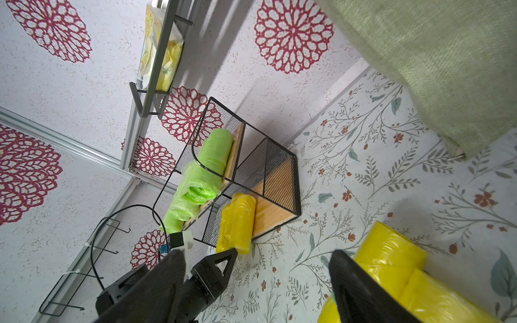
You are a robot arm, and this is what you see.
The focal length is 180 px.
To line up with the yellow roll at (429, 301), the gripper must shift right.
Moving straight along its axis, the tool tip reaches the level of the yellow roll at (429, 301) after 0.6 inches.
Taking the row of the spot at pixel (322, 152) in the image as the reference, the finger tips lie below it.
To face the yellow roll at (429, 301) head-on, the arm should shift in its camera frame down.
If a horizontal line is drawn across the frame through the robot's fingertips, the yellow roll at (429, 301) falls below it.
